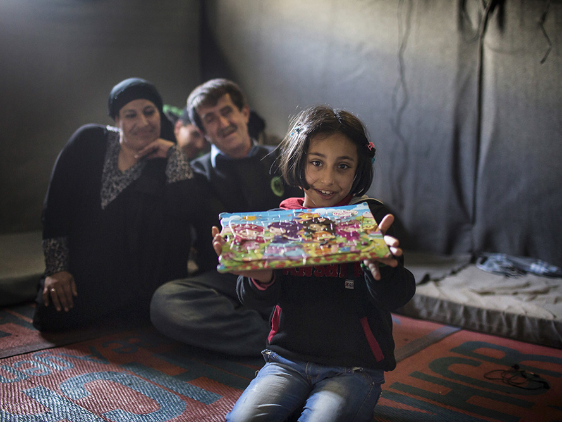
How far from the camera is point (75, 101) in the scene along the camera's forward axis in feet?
10.9

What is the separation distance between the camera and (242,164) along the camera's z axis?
7.18 feet

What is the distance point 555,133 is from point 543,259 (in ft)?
2.27

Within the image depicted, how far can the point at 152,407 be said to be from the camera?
57.2 inches

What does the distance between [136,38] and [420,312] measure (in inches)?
114

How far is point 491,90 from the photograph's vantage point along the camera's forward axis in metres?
2.77

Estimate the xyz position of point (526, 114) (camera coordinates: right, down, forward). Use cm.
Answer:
(137, -54, 266)

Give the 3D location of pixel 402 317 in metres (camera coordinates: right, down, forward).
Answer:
(0.63, 0.55, 2.46)

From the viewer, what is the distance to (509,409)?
1.49m

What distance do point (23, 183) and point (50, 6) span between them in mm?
1216

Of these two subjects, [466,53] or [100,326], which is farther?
[466,53]

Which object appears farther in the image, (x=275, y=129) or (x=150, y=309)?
(x=275, y=129)

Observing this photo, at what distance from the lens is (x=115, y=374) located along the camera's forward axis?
1.68 metres

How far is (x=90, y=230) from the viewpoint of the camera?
212 centimetres

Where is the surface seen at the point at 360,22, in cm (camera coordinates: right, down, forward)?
(55, -130, 326)

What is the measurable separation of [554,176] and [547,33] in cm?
76

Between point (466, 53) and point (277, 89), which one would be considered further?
point (277, 89)

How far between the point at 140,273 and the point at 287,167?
46.1 inches

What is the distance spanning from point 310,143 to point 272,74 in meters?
2.71

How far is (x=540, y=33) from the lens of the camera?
101 inches

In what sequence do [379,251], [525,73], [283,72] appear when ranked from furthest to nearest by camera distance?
1. [283,72]
2. [525,73]
3. [379,251]

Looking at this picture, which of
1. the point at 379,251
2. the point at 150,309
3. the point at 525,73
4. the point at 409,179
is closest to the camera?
the point at 379,251

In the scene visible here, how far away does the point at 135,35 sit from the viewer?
3640mm
